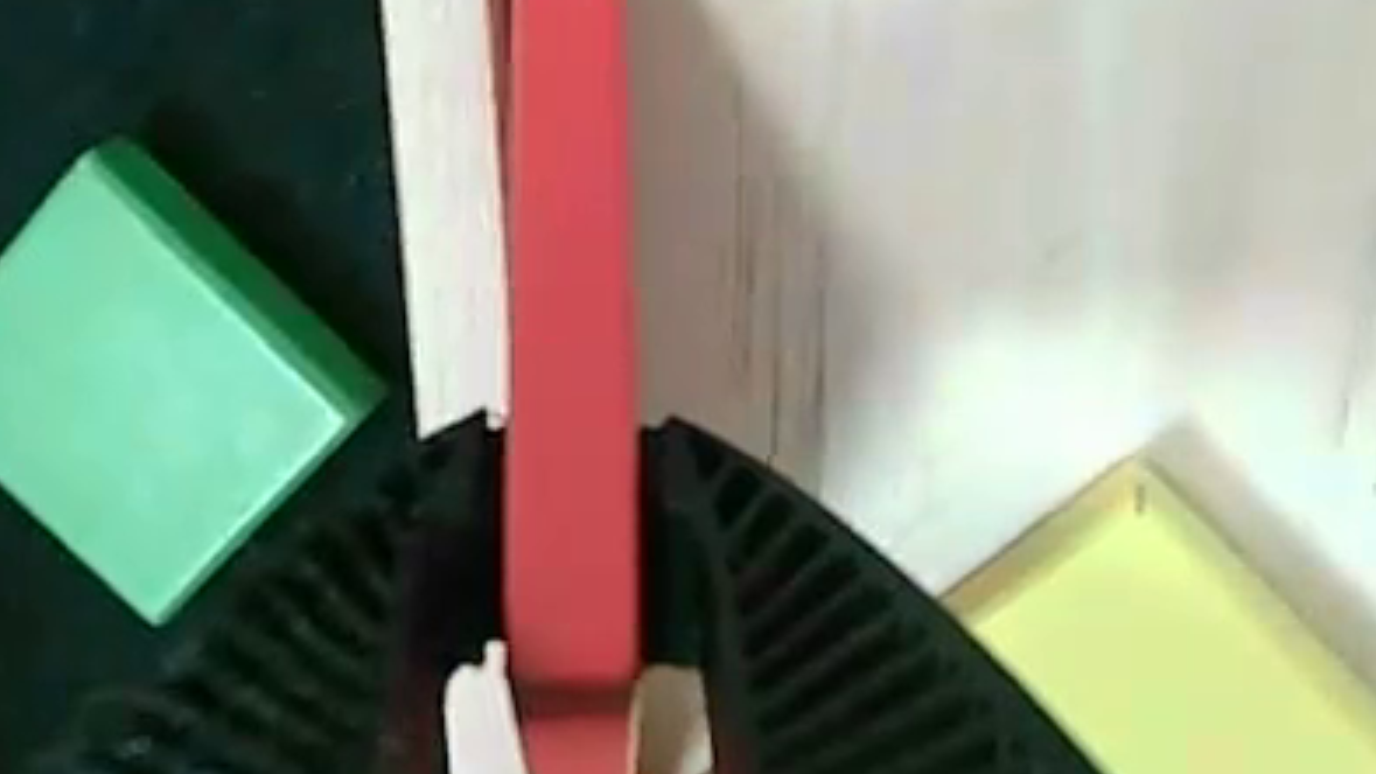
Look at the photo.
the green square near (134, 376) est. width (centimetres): 3.5
